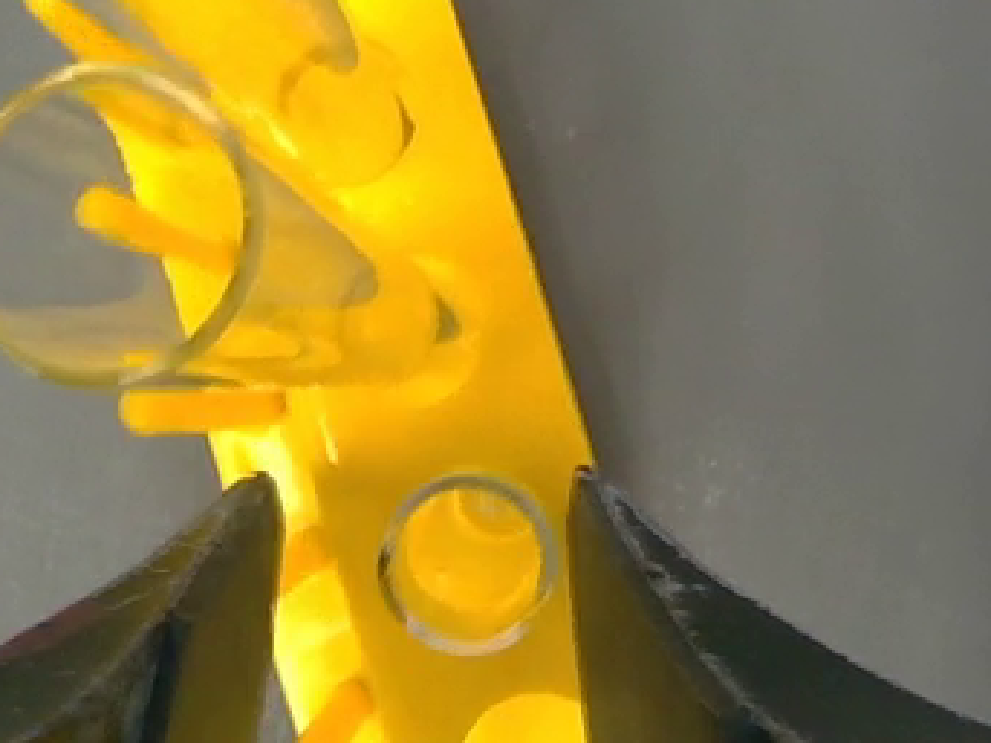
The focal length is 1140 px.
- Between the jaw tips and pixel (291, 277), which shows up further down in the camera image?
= the jaw tips
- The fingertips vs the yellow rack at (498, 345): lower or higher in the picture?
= lower
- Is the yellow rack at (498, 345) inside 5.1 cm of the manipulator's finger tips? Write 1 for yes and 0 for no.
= 1
